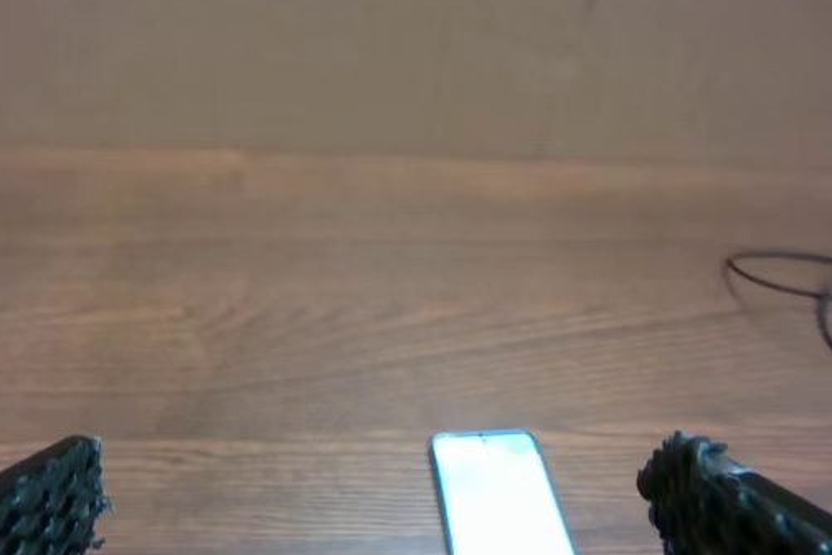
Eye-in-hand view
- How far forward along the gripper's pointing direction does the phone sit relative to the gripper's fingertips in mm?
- 158 mm or so.
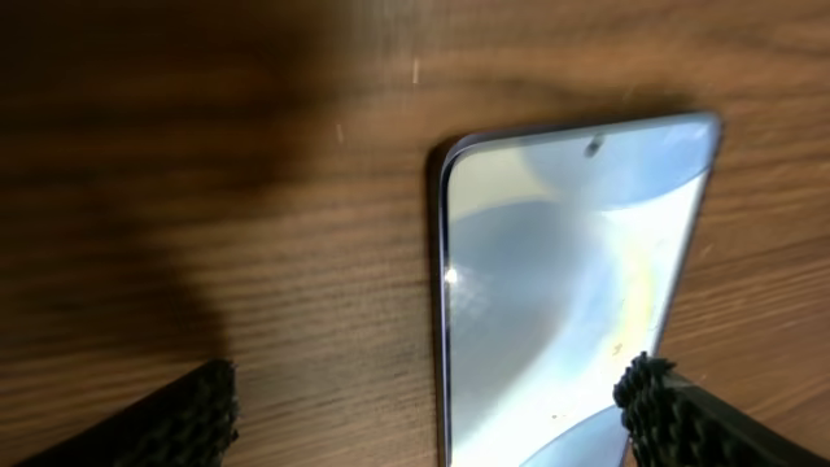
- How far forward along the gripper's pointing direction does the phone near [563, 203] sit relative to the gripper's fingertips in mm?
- 30 mm or so.
